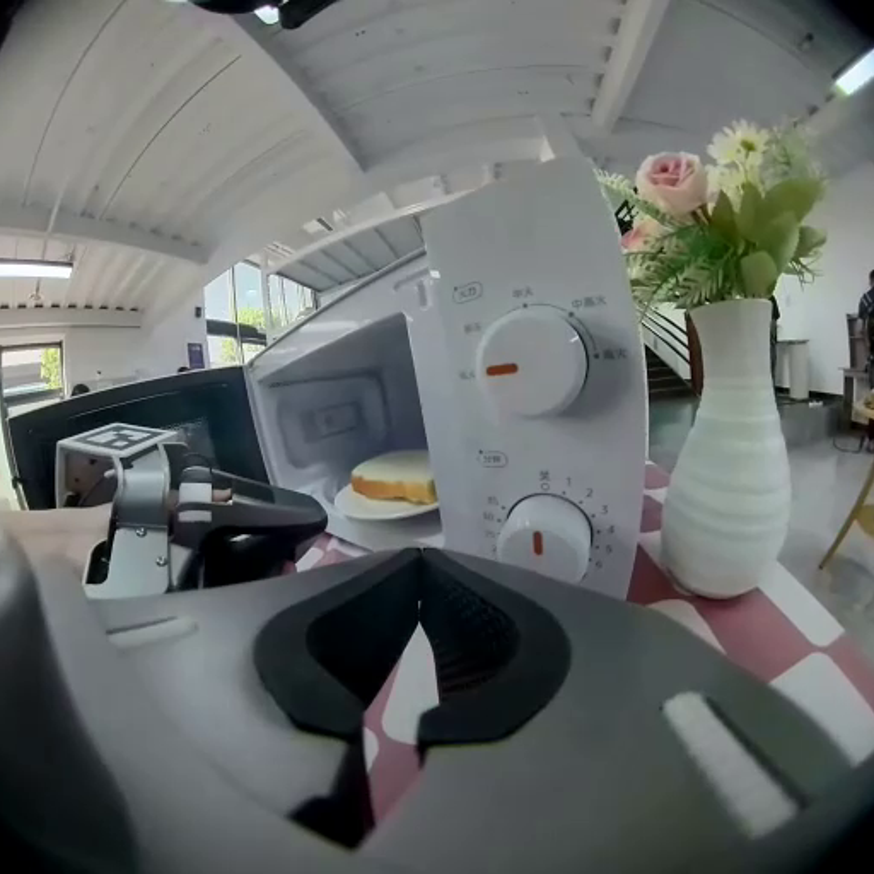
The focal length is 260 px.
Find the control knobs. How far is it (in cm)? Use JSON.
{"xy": [533, 362], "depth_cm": 8.0}
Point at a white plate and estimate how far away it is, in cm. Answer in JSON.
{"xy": [366, 506], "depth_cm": 24.6}
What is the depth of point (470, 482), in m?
0.128
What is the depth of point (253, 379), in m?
0.327
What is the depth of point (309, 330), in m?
0.225
